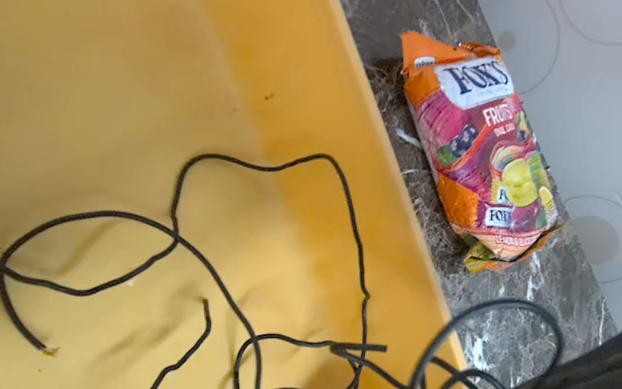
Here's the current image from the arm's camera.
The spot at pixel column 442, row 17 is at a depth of 36.4 cm.
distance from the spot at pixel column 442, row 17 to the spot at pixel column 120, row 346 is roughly 30.2 cm
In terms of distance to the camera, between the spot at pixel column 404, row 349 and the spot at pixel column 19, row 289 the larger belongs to the spot at pixel column 404, row 349.
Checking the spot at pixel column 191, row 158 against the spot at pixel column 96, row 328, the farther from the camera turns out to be the spot at pixel column 191, row 158.
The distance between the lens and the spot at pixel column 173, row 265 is 19.4 cm.
